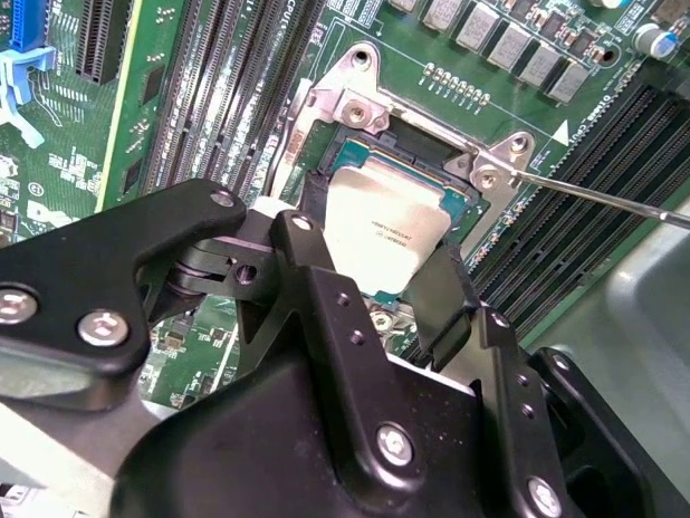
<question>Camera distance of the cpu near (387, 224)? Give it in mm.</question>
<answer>Around 148 mm.</answer>
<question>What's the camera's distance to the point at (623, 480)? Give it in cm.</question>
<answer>Roughly 9.1 cm.</answer>
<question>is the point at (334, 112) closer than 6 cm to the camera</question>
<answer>no</answer>
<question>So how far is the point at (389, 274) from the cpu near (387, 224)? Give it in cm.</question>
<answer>roughly 2.1 cm</answer>
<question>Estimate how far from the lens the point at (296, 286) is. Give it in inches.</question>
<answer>Roughly 3.6 in.</answer>
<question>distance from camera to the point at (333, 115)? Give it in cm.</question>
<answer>The depth is 13.2 cm.</answer>
